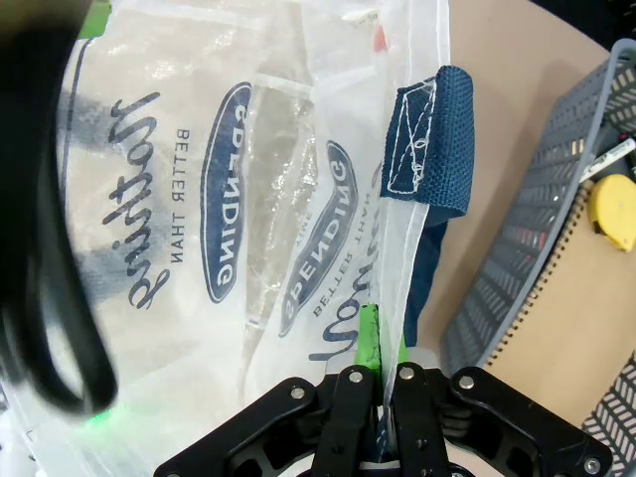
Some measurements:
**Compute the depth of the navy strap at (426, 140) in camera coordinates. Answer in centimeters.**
About 11.0 cm

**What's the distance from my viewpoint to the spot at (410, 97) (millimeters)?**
About 118 mm

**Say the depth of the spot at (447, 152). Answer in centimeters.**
About 10.6 cm

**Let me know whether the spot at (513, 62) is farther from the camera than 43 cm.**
No

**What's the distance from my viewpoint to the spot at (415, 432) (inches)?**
About 2.9 in

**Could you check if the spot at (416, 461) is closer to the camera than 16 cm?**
Yes

